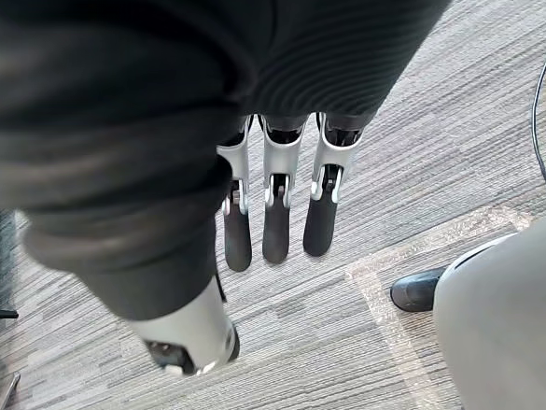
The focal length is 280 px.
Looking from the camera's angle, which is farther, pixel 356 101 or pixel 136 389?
pixel 136 389

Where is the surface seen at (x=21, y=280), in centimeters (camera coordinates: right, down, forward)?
(-90.4, 27.2, 96.3)

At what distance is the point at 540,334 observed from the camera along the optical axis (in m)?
0.14

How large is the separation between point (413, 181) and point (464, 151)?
0.322 feet

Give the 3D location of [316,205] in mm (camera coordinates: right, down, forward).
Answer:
(20, 0, 132)

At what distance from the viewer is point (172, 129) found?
0.04 metres

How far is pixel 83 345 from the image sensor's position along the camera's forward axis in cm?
80.2

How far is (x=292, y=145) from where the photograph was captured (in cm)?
11.9

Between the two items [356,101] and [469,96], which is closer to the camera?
[356,101]

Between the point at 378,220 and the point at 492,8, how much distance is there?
0.46m

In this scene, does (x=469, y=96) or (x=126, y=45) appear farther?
(x=469, y=96)

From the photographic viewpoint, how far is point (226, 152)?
0.12 m

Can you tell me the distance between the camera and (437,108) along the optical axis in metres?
0.57

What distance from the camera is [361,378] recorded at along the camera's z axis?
532 millimetres

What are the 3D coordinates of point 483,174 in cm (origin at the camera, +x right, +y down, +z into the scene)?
(37.4, -5.4, 52.2)

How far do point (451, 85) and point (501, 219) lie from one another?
26.7 centimetres

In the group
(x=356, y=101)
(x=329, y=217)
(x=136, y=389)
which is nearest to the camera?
(x=356, y=101)

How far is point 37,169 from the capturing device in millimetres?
39

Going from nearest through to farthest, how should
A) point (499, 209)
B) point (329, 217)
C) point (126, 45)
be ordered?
point (126, 45) < point (329, 217) < point (499, 209)

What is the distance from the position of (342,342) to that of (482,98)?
52.9cm

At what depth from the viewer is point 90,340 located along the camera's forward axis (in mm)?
796

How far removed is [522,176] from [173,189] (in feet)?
2.08

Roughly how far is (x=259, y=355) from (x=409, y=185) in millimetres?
471
